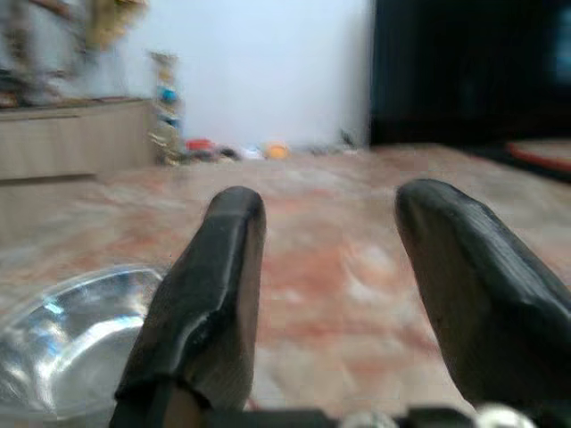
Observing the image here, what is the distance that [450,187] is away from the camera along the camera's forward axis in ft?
0.291

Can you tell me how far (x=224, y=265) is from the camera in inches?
2.47

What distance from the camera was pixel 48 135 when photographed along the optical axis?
0.871 metres

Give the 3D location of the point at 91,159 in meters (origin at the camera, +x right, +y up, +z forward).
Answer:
(-0.492, 0.132, 0.902)

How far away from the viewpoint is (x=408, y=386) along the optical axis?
8.86 inches

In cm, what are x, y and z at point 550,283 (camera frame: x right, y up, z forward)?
(4.3, -1.2, 5.9)

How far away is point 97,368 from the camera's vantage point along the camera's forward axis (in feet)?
0.796

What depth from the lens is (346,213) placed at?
52.7 centimetres

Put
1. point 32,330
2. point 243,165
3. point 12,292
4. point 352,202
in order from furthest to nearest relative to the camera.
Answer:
1. point 243,165
2. point 352,202
3. point 12,292
4. point 32,330

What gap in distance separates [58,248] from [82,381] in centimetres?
28.1

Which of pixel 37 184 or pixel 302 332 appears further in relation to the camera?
pixel 37 184

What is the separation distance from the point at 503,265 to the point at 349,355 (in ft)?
0.704

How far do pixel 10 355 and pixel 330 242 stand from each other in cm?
31.4

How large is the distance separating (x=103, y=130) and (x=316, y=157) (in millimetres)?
582

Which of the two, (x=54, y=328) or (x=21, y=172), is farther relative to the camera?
(x=21, y=172)

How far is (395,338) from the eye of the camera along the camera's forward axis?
26.8 cm

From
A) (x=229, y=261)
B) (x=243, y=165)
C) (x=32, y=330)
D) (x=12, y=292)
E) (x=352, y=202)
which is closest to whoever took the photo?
(x=229, y=261)

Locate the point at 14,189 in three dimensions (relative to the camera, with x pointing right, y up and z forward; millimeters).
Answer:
(-702, 56, 921)

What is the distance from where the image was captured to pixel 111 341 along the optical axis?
0.261 metres

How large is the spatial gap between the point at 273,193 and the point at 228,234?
0.577m

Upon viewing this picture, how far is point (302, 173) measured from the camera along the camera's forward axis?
2.590 ft

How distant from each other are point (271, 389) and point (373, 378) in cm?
6.6

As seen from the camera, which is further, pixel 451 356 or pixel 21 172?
pixel 21 172
